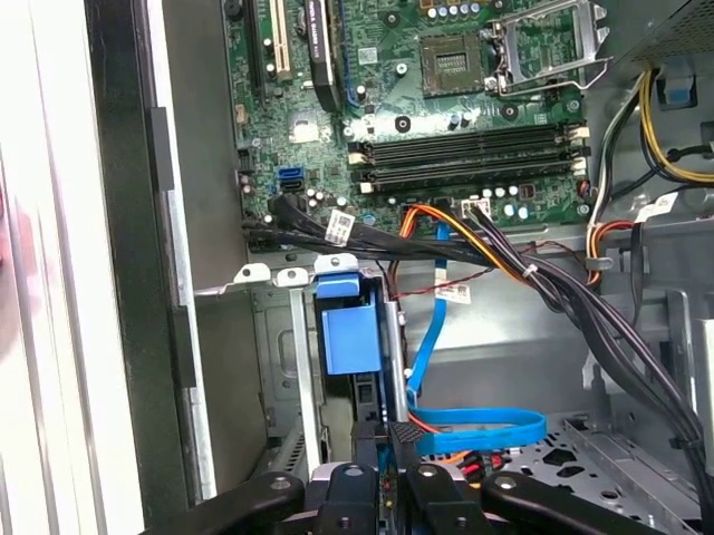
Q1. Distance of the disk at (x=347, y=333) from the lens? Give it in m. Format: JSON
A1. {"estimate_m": 0.177}

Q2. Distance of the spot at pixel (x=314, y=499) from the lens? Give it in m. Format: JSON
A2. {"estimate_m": 0.108}

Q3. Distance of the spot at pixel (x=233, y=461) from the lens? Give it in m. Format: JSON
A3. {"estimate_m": 0.245}

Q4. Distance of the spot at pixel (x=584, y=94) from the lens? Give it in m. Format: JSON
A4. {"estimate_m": 0.314}

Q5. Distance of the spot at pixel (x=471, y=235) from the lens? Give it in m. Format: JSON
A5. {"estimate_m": 0.261}

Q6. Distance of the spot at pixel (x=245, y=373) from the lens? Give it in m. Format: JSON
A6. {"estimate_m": 0.294}

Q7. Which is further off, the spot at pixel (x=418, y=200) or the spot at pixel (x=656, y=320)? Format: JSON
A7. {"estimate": "spot at pixel (x=418, y=200)"}

